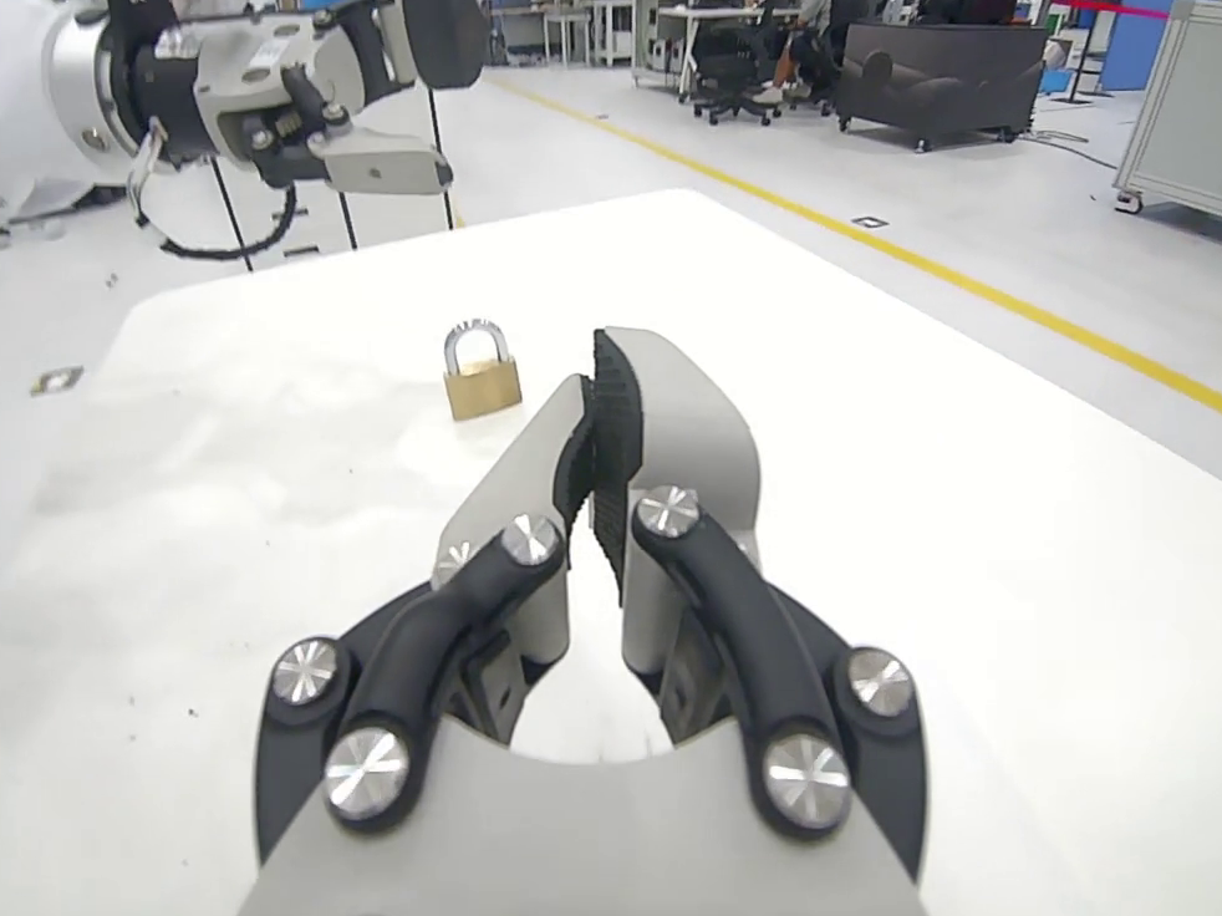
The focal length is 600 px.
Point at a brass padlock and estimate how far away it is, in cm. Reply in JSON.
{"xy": [489, 385], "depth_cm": 36.7}
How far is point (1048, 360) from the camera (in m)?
1.619
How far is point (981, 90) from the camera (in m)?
3.492
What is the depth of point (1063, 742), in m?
0.189
